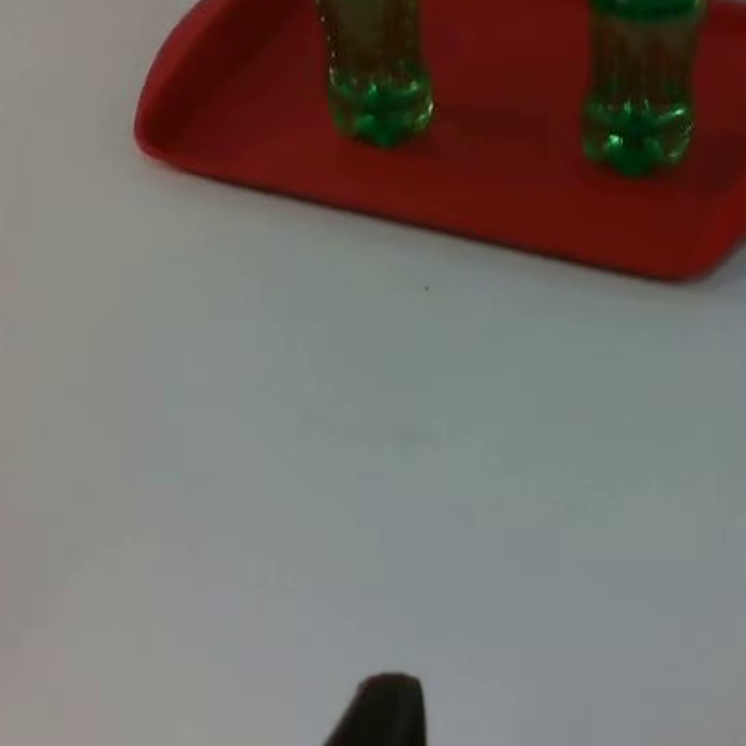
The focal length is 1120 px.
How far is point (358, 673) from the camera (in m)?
0.441
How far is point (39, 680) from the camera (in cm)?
44.4
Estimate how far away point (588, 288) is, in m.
0.579
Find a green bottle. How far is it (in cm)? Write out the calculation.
Position in the image: (367, 6)
Edge pixels: (328, 60), (420, 48)
Apparent size = √((420 − 328)² + (60 − 48)²) = 93 px
Actual size ≈ 5.1 cm
Distance = focal length × actual size ÷ apparent size = 1120 × 5.1 ÷ 93 = 61.4 cm
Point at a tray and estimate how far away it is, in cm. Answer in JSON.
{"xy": [231, 102], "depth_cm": 68.4}
